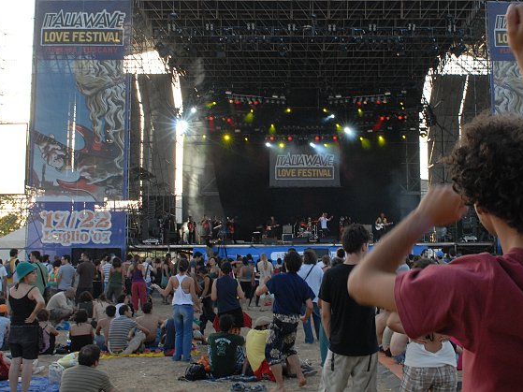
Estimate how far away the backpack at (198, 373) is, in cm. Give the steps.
Opposite edges: (183, 377), (210, 377)
True size ≈ 33.7 cm
Size in the image = 210 - 183 = 27 px
Focal length ≈ 600 px
Distance = focal length * true size / size in the image = 600 * 33.7 / 27 = 748.9 cm
